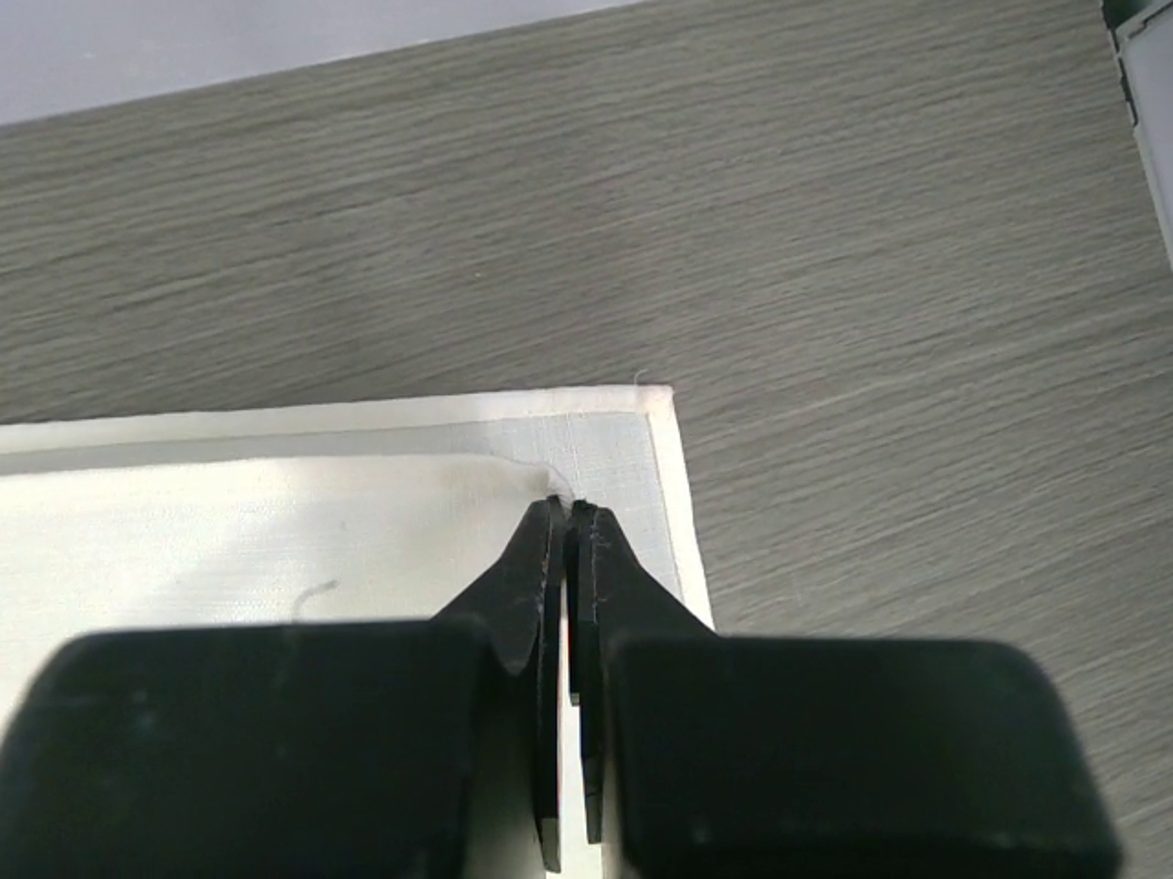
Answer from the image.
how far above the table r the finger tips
8.1 cm.

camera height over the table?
22.9 cm.

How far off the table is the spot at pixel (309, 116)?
0.0 cm.

